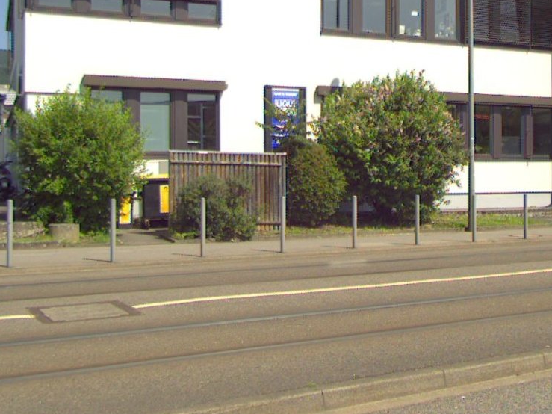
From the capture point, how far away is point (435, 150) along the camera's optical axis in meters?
17.3

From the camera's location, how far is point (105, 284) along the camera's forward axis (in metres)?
8.65

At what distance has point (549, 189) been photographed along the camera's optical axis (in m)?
23.8

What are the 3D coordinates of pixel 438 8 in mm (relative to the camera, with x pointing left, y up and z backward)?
(-5222, 6120, -23196)

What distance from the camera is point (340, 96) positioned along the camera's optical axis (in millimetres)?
18240

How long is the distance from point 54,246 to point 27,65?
7.03 metres

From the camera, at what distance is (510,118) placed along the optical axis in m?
27.0

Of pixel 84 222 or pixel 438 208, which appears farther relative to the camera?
pixel 438 208

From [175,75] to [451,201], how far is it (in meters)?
9.24

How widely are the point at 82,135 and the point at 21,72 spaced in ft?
14.1

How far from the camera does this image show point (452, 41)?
2219 centimetres

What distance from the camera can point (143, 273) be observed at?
943 centimetres

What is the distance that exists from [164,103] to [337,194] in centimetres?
506

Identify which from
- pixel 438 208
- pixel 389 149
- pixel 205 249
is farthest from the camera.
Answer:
pixel 438 208

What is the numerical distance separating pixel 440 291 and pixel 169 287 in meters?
2.96

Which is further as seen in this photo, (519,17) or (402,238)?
(519,17)

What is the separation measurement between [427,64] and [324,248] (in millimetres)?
11072

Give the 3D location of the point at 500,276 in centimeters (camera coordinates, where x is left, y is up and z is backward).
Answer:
(-278, -82, -904)

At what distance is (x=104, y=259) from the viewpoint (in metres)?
11.0

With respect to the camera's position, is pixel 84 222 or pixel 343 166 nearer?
pixel 84 222

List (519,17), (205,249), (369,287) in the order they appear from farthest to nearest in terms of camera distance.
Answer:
(519,17) → (205,249) → (369,287)

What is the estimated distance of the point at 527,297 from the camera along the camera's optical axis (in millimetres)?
7793

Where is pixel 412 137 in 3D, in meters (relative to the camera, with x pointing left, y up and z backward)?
(-3.22, 1.56, -17.10)
